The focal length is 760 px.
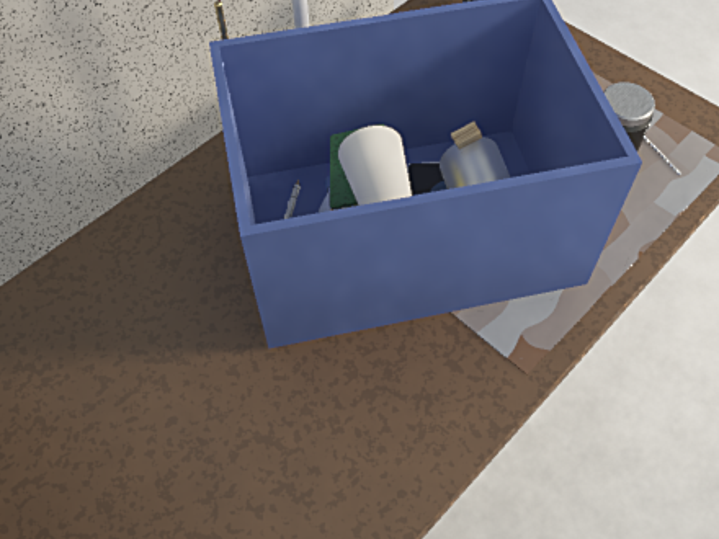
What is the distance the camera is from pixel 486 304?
34.75 inches

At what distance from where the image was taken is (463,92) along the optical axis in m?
0.942

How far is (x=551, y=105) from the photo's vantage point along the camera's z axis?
0.872 meters

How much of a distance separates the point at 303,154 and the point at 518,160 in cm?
28.3

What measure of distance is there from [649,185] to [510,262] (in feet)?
0.934

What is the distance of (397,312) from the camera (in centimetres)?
85.2

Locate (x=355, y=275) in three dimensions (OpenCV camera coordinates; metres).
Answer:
(-0.004, 0.006, 0.766)

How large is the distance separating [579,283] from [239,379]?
407 millimetres

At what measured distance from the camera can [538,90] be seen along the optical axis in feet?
2.960

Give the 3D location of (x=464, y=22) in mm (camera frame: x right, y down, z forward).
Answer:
(118, -278, 848)

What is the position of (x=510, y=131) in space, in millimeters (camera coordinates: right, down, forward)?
(205, -187, 1024)

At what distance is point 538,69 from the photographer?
0.890 m

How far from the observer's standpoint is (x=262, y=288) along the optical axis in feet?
2.457

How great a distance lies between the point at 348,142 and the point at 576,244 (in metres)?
0.266

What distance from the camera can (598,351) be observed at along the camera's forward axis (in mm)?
1515

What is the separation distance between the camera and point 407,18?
2.712 feet

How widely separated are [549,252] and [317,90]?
32.5 cm
